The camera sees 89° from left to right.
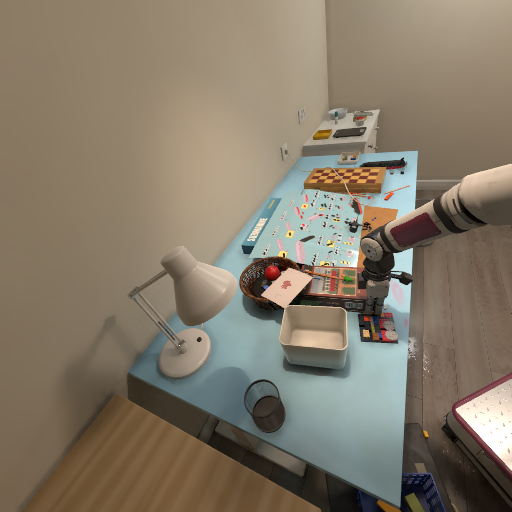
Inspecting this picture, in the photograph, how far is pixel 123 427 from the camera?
69.5cm

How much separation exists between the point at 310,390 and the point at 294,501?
217 millimetres

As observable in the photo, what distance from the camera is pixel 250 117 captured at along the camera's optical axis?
1.29 metres

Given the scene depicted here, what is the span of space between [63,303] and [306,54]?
212.6cm

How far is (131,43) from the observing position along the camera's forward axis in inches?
28.01

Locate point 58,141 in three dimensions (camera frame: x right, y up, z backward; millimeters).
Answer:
(-449, 260, -590)

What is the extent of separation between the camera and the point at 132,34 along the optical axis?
0.71 metres

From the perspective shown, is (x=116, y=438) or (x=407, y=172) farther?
(x=407, y=172)

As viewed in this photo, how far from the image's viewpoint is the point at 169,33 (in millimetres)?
815

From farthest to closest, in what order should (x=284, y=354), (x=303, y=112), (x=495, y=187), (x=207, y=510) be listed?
(x=303, y=112)
(x=284, y=354)
(x=207, y=510)
(x=495, y=187)

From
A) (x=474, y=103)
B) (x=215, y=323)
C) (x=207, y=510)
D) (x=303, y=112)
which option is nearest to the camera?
(x=207, y=510)

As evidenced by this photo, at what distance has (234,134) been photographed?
1.19 meters

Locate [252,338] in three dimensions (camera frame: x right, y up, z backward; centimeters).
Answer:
(-1.1, -26.1, -82.3)

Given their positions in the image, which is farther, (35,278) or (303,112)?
(303,112)

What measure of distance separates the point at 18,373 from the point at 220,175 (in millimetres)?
909

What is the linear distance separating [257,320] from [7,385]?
2.063 ft

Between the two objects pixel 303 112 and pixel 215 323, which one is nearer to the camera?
pixel 215 323

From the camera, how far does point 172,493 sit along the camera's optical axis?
564mm

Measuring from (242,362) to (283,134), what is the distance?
1.43m

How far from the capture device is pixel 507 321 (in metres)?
1.43

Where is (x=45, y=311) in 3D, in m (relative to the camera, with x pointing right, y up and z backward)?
(-0.493, -0.130, -0.609)

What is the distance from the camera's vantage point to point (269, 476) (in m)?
1.13

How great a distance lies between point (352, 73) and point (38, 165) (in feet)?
8.39
